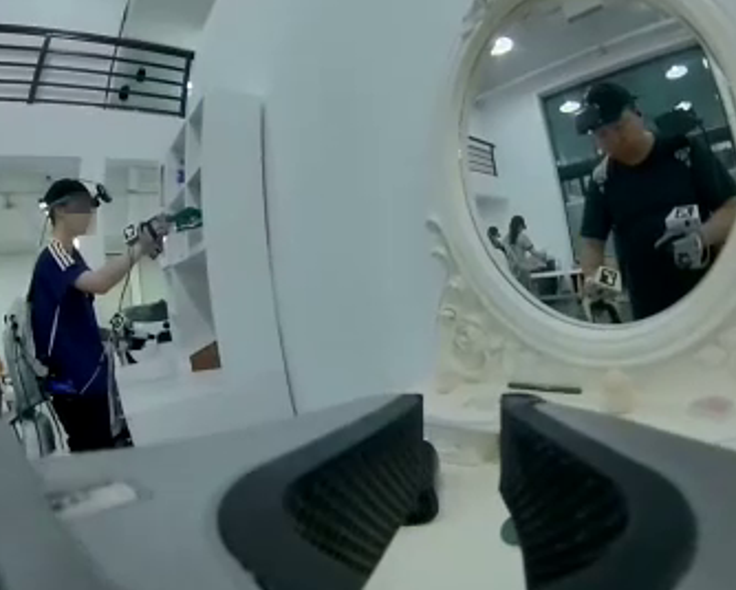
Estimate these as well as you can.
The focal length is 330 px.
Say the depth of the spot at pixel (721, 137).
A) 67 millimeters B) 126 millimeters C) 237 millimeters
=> C) 237 millimeters
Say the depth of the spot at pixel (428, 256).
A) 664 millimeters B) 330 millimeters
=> A) 664 millimeters
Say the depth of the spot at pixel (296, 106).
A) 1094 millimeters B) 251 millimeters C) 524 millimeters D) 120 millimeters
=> A) 1094 millimeters
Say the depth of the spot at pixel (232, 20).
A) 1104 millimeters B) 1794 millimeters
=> B) 1794 millimeters
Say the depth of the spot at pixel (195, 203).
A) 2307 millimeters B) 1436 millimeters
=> B) 1436 millimeters
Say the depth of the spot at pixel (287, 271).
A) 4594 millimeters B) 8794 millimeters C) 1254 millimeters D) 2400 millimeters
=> C) 1254 millimeters
